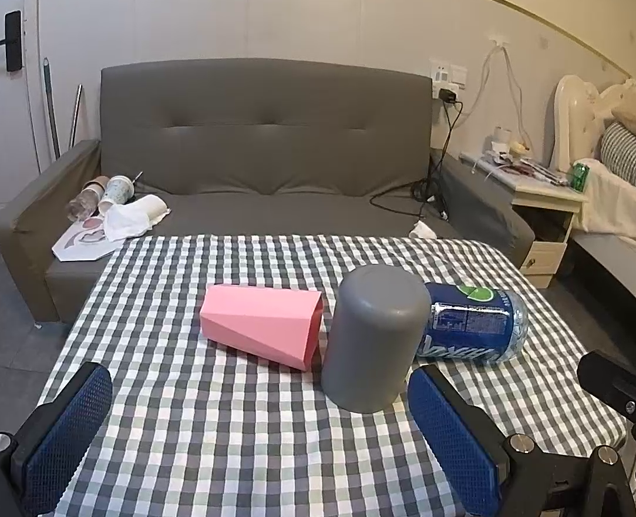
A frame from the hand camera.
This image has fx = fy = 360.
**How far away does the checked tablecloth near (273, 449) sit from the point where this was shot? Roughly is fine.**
Close to 23 cm.

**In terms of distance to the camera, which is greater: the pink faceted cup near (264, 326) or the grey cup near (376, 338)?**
Looks like the pink faceted cup.

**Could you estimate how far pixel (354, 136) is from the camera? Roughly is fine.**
I'd say 118 cm.

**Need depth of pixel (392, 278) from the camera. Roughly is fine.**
Around 26 cm.

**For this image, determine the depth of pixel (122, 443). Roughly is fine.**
That's 21 cm.

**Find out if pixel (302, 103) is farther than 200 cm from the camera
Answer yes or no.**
no

